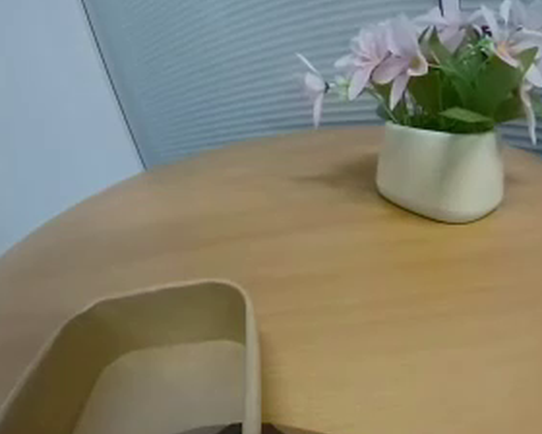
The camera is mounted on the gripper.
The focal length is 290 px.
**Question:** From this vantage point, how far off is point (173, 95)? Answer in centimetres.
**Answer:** 78.5 centimetres

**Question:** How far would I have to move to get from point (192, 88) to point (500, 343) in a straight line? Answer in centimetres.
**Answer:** 80.8 centimetres

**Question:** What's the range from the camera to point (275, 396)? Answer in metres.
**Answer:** 0.126 metres

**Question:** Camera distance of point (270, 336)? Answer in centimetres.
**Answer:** 16.1 centimetres

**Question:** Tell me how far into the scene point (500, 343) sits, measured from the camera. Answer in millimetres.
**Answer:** 120 millimetres

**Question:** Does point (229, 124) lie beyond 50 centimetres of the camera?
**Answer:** Yes

